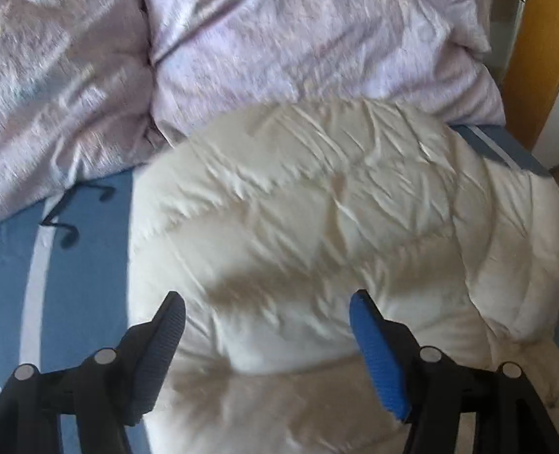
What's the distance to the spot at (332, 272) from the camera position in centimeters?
about 13.2 centimetres
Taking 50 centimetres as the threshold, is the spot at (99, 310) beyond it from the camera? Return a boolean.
false
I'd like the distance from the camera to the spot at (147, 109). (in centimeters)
about 32.4 centimetres
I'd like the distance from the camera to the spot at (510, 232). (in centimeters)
about 15.0 centimetres
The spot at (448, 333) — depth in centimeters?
about 13.2 centimetres
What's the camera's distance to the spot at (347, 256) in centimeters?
about 13.3 centimetres
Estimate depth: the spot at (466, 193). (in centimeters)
about 14.9 centimetres
